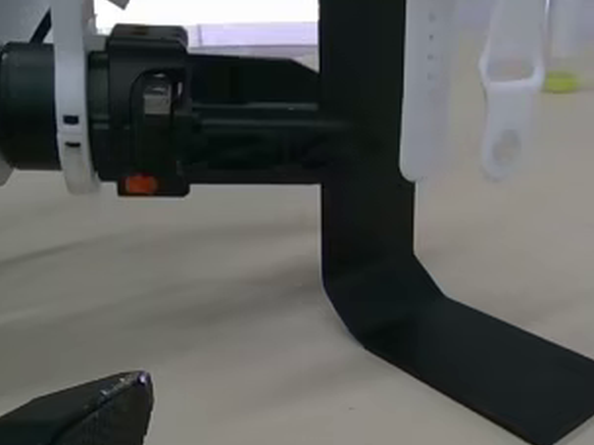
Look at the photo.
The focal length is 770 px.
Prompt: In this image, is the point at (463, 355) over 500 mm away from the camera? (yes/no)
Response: No

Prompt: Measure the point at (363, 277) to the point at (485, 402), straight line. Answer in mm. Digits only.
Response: 85

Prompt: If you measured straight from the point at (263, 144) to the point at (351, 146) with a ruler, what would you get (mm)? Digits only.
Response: 33

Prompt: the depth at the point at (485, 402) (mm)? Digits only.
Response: 257

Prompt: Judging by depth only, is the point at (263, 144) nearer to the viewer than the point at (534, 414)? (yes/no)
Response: No

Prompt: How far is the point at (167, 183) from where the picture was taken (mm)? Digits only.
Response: 292

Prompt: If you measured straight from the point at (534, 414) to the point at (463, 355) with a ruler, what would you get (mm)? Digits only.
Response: 42

